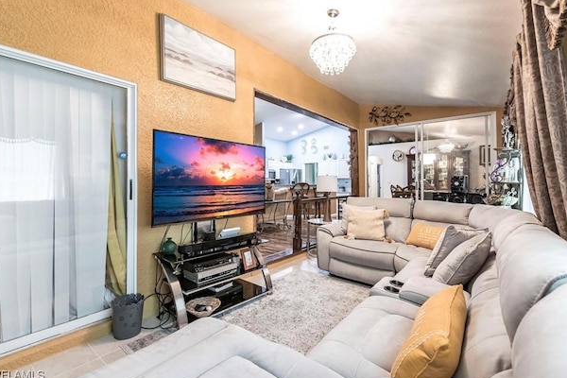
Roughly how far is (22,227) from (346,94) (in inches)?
194

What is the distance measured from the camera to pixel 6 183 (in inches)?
65.7

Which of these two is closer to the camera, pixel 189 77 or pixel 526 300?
pixel 526 300

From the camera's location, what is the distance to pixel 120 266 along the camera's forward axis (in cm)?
215

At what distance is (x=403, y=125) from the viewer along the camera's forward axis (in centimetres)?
523

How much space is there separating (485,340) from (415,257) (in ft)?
6.23

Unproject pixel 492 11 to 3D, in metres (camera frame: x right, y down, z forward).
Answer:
(1.64, -1.39, 2.04)

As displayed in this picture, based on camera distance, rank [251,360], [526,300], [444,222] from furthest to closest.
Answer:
[444,222], [251,360], [526,300]

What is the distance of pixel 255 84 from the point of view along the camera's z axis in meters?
3.25

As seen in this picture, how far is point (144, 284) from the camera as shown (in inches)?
90.1

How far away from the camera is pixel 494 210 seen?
2.40 meters

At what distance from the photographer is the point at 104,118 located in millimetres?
2085

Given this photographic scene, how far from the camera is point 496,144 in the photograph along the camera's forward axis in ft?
14.4

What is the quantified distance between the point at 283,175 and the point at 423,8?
332 inches

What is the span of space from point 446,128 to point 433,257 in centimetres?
382

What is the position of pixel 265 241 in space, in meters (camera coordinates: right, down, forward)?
(-0.21, 0.58, 2.92)

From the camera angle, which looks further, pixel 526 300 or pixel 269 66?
pixel 269 66

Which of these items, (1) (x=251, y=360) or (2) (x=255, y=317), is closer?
(1) (x=251, y=360)

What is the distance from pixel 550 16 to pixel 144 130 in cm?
260

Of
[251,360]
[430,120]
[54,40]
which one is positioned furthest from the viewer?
[430,120]

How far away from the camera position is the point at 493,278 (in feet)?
4.77

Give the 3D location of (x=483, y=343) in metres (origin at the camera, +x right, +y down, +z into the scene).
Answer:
(0.65, 0.50, 0.87)

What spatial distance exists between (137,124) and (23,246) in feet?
3.79
